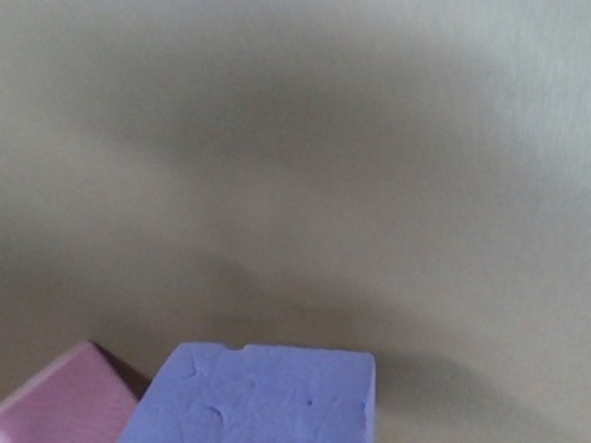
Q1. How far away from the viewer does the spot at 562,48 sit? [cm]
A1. ~17.4 centimetres.

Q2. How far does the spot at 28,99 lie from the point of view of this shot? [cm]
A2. ~20.7 centimetres.

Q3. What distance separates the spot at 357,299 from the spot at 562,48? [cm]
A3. ~9.7 centimetres.

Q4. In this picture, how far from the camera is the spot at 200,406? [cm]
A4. ~14.5 centimetres.

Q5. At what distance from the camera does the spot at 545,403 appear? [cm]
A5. ~19.6 centimetres.

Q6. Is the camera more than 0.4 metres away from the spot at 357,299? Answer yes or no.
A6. No.

